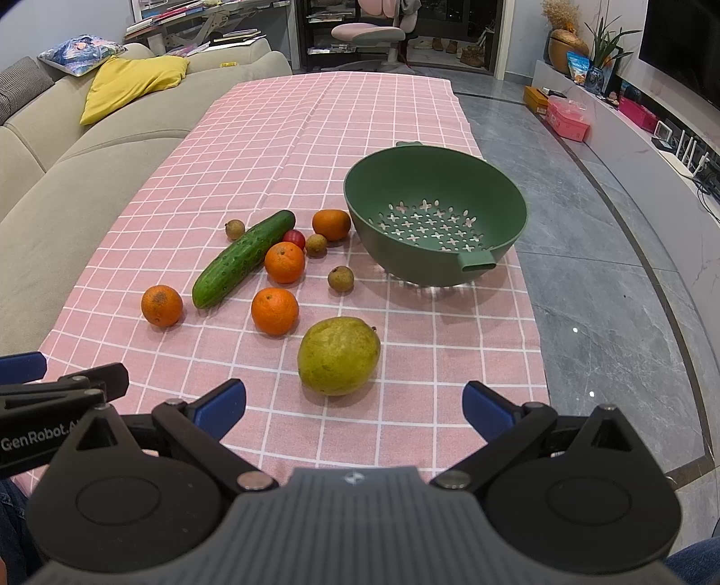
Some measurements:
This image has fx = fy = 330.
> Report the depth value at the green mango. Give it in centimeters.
24.6 centimetres
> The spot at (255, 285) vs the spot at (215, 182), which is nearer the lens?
The spot at (255, 285)
